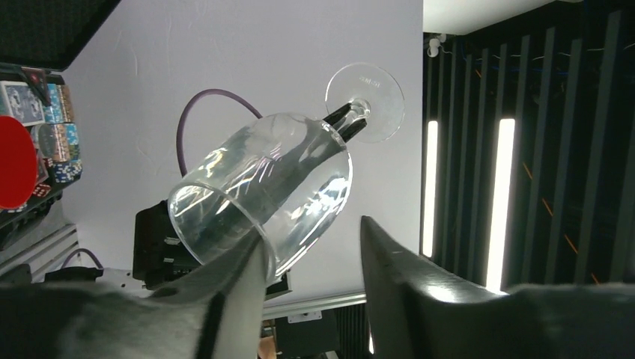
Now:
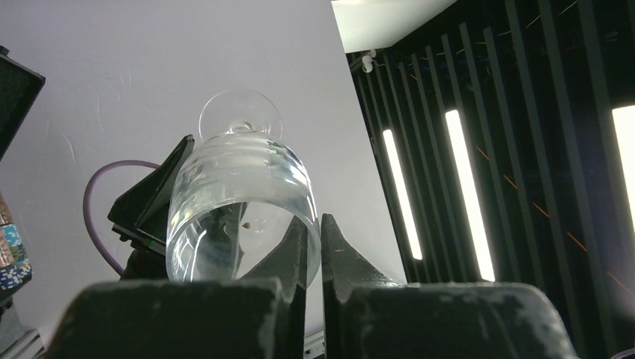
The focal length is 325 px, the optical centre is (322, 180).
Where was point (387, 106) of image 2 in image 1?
[441, 97]
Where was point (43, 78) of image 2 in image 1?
out of view
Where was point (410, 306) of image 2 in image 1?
on the gripper
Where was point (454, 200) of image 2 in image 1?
[481, 210]
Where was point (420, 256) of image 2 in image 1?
[429, 254]
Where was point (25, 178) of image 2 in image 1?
[90, 82]
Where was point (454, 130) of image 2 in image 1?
[504, 139]
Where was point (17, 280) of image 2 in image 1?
[69, 177]
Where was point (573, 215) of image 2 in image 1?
[605, 258]
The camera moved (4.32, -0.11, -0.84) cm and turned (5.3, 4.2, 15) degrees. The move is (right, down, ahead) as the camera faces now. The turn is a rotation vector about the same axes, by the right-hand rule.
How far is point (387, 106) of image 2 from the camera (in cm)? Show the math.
Same point in image 1: (441, 97)
Lens distortion: small
With the camera's turn undone = (441, 97) rotated by (-5.3, -4.2, -15) degrees = (392, 106)
Shift in x = 392 − 387 = 5 px, too small to triangulate
Depth by eye ≈ 260.4 cm
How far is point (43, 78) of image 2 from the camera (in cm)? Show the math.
Same point in image 1: out of view, so can't triangulate
Depth by eye ≈ 60.7 cm
